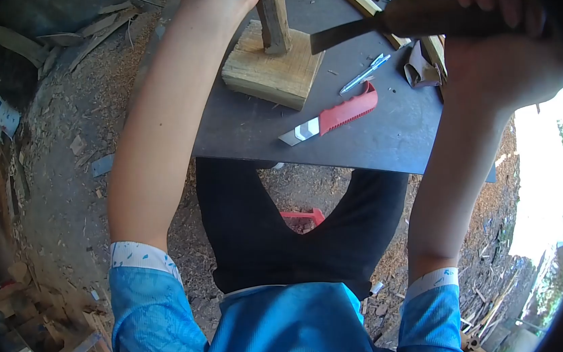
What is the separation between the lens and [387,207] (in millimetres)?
390

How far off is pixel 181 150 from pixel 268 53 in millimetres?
160

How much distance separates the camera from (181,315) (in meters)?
0.158

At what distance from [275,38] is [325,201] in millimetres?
881

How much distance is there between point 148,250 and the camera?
0.166 meters

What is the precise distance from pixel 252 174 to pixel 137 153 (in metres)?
0.329

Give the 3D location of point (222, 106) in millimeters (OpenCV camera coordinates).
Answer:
(-77, -92, 256)

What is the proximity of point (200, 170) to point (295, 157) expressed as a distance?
278 mm

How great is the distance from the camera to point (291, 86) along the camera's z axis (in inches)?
8.82

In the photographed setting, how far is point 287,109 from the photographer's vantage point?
265 millimetres

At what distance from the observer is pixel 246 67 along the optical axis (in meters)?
0.221

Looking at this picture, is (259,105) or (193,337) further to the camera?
(259,105)

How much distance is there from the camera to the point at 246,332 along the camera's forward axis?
215 millimetres

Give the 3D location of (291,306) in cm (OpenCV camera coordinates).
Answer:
(1.8, 20.6, 28.3)

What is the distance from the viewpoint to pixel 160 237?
19.1 cm

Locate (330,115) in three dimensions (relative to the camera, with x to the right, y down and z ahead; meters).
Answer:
(0.062, -0.077, 0.252)

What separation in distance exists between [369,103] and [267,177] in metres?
0.726

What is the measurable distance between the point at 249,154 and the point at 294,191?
2.431 feet

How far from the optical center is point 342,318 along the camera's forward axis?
24.0 centimetres
